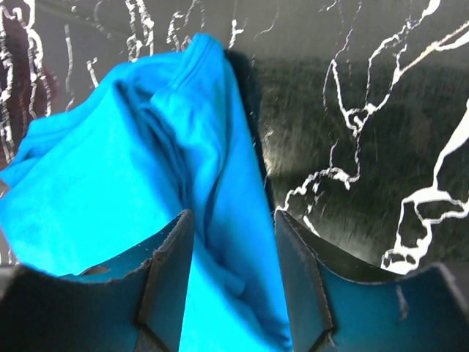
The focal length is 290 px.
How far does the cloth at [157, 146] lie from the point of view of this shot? Measured from the camera, the cloth at [157, 146] is 7.0 inches away.
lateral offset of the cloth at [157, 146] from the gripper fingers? Measured left/right from the fingertips, the cloth at [157, 146] sits 1.9 inches left.
